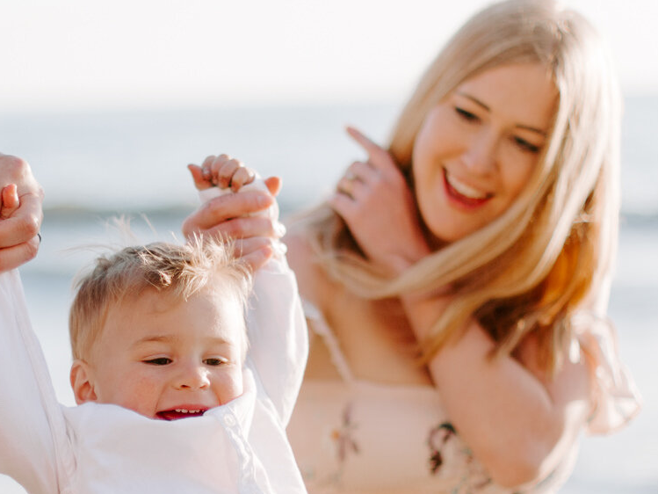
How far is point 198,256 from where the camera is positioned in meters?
1.91

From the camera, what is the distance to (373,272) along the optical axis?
2766mm

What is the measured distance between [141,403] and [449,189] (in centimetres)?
112

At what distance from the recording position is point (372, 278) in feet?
9.02

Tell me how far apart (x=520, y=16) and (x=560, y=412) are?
78cm

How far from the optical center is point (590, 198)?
2858 mm

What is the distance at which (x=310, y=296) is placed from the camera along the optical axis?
2.73 metres

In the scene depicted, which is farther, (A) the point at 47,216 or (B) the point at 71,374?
(A) the point at 47,216

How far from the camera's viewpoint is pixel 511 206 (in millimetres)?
2753

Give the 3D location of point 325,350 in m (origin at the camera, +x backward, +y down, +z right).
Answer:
(-2.73, 0.20, -0.01)

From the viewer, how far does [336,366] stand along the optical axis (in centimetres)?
272

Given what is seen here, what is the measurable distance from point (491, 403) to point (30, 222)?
117cm

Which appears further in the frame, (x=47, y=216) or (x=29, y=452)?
(x=47, y=216)

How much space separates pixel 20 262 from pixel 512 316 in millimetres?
1281

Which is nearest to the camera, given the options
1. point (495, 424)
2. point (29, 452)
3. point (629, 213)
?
point (29, 452)

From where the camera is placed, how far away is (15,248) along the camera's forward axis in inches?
69.2

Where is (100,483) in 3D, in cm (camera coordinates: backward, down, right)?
(-175, 30, -29)

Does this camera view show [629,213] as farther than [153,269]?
Yes

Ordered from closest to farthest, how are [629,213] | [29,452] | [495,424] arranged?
[29,452] < [495,424] < [629,213]

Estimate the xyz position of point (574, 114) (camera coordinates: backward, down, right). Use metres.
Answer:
(-2.75, -0.25, 0.47)

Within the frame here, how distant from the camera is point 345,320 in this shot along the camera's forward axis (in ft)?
9.02

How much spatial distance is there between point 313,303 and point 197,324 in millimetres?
869

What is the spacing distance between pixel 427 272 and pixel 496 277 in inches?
5.5
